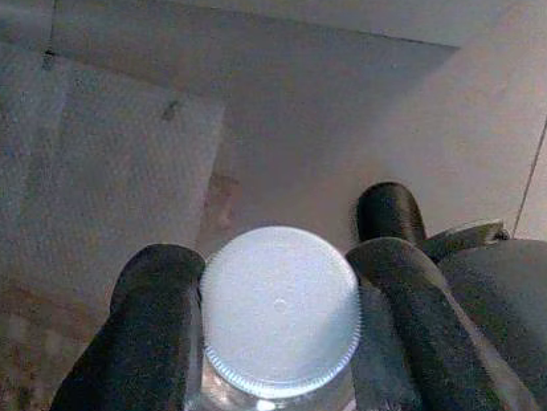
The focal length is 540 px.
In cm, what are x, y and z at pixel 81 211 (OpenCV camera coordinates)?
(-23.6, 0.8, 64.8)

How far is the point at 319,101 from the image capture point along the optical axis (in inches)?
24.03

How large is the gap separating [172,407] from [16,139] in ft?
2.20

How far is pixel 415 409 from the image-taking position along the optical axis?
0.219 ft

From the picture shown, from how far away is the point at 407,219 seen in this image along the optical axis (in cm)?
59.6

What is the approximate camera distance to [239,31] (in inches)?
24.00

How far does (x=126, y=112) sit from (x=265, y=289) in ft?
1.91

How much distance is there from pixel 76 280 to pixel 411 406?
651 millimetres

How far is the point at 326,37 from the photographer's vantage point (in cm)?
60.2

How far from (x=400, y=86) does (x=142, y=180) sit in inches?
12.21

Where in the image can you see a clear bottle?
(277,334)

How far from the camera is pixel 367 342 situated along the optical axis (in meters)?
0.08

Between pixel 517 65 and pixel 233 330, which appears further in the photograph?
pixel 517 65

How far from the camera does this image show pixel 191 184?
0.63 metres

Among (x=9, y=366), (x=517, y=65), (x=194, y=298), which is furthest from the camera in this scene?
(x=9, y=366)

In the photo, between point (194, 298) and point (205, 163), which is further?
point (205, 163)

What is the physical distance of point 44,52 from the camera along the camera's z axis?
2.085ft

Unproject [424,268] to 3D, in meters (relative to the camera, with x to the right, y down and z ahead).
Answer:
(0.024, 0.010, 0.089)
